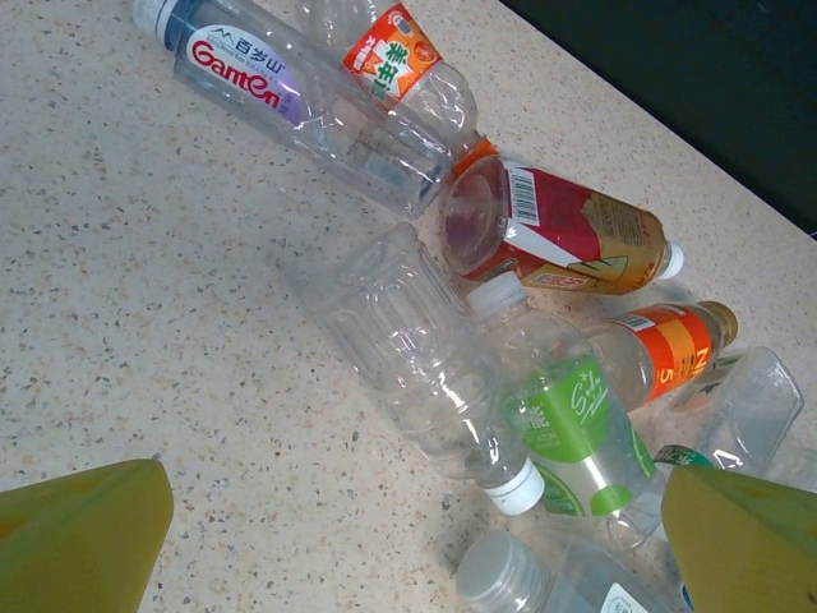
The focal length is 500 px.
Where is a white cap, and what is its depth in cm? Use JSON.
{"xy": [515, 497], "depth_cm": 25.6}
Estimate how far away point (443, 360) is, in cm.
23.2
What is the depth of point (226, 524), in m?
0.224
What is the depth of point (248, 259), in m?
0.267
